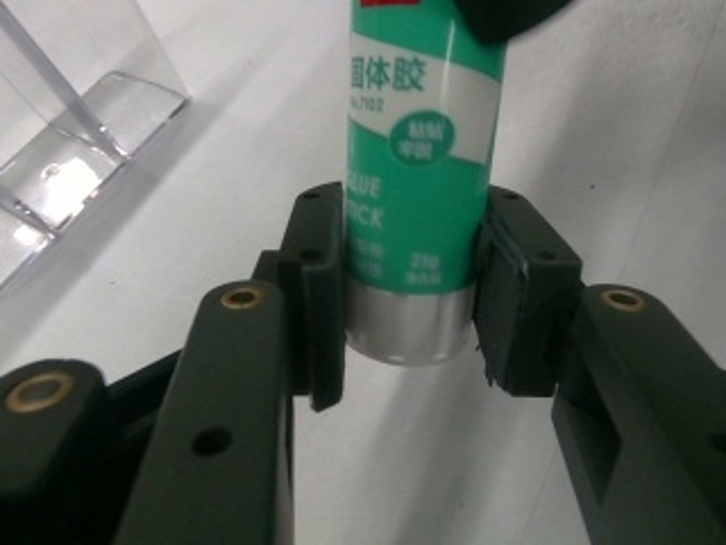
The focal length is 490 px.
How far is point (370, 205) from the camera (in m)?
0.093
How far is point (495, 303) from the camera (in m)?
0.091
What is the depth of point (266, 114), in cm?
20.8
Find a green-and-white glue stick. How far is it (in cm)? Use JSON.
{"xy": [427, 73], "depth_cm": 8.1}
